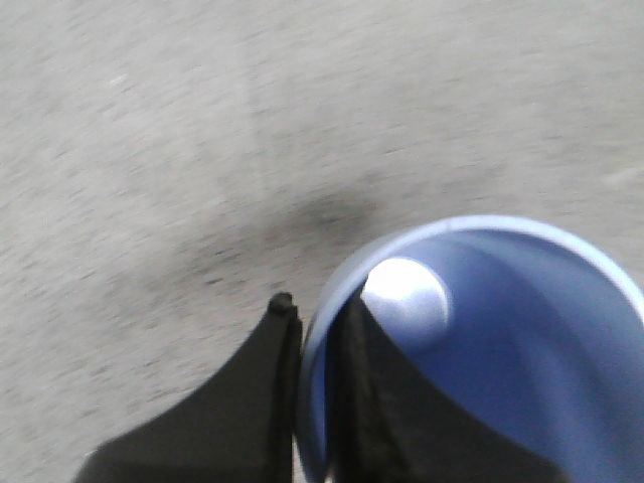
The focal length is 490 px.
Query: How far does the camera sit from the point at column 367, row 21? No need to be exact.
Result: 28 cm
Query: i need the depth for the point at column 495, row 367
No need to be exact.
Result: 16 cm
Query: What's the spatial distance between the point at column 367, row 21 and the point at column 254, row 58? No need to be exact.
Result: 7 cm
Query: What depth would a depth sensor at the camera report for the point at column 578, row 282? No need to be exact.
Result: 12 cm
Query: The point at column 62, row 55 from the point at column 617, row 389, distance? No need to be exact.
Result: 30 cm
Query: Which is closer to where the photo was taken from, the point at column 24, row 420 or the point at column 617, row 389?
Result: the point at column 617, row 389
